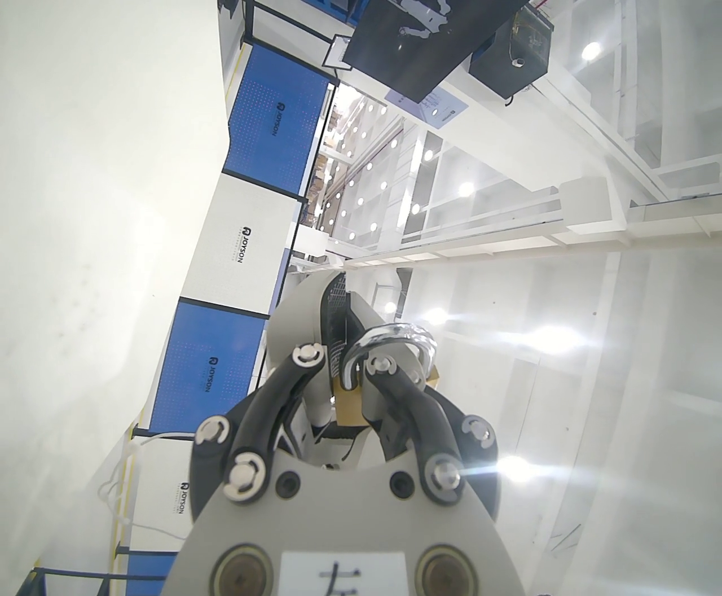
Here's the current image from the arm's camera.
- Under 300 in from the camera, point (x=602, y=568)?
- yes
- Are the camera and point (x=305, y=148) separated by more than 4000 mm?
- no
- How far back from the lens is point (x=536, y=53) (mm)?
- 2407 mm
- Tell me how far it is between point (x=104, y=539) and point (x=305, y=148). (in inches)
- 190.2 in
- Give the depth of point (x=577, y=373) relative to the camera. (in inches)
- 186.7 in
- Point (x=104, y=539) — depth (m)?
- 2.583 m
